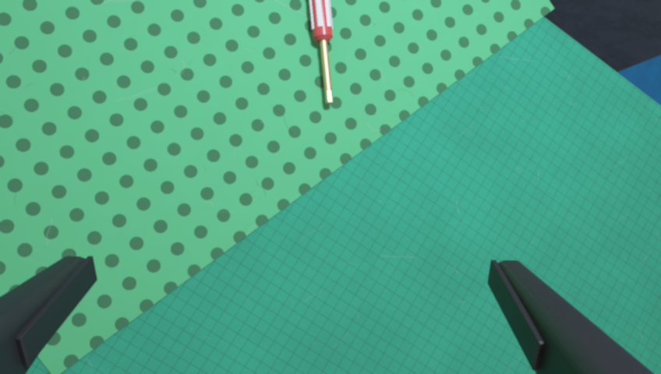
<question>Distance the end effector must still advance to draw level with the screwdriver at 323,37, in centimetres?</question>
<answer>31.9 cm</answer>
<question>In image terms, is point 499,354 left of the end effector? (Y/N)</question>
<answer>N</answer>
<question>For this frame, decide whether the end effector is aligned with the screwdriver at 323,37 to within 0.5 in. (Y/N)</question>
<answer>N</answer>
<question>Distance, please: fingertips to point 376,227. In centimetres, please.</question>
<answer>30.3 cm</answer>
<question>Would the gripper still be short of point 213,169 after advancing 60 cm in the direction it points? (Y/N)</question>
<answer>N</answer>
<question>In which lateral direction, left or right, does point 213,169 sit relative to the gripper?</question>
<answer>Left</answer>
